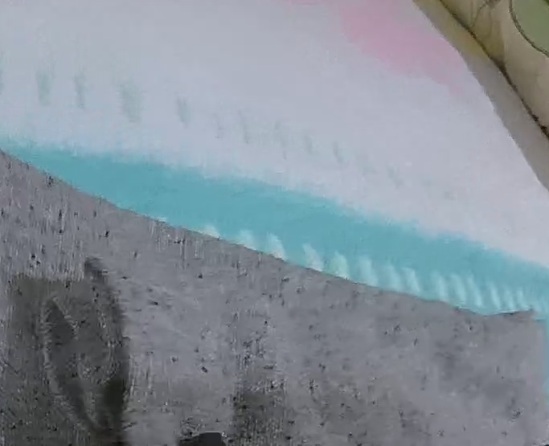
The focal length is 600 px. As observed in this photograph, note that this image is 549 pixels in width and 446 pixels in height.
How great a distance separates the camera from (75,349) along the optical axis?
5.48 inches

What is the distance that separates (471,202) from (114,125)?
0.857 ft

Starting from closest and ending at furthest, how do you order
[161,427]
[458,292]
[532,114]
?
[161,427], [458,292], [532,114]

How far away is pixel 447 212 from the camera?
377 millimetres

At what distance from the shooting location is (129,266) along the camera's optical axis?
0.536 feet

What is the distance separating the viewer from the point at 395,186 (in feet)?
1.171

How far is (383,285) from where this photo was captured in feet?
0.943

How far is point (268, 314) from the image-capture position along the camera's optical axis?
0.605 ft

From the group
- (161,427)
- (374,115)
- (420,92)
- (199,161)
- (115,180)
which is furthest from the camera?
(420,92)

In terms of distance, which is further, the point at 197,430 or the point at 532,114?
the point at 532,114

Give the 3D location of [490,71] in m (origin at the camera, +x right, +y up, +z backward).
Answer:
(0.274, 0.195, -0.710)

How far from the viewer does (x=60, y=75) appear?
0.257 meters

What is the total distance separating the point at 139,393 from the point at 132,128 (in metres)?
0.147

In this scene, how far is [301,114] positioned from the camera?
0.350 meters

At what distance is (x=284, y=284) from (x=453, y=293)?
0.157 m

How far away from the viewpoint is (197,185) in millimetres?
257

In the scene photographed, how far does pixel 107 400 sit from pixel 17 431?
0.077 feet

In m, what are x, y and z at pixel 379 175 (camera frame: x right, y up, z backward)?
(0.062, 0.029, -0.354)

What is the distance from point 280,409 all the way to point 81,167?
4.85 inches

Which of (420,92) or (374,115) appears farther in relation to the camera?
(420,92)

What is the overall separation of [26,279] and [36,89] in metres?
0.130

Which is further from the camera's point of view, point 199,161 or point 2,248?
point 199,161

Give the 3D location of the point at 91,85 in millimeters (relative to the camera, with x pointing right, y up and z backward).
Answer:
(-82, 65, -263)
